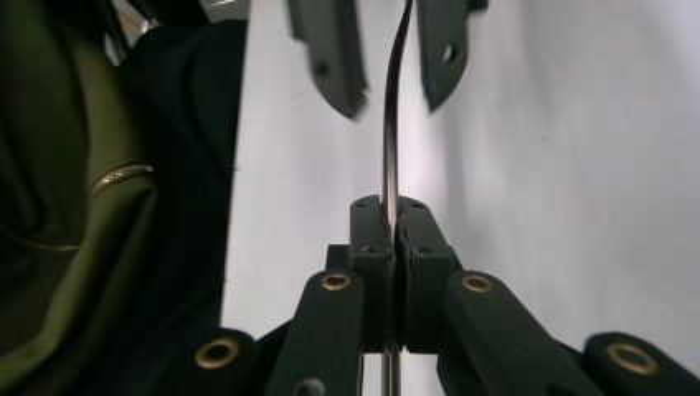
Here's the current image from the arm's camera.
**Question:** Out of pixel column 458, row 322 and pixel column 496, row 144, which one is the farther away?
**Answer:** pixel column 496, row 144

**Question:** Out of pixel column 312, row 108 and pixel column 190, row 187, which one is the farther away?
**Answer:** pixel column 190, row 187

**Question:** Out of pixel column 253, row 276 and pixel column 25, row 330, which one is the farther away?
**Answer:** pixel column 25, row 330

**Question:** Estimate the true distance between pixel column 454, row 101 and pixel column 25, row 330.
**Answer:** 26.7cm

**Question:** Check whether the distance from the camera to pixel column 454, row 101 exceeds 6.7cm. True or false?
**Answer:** true

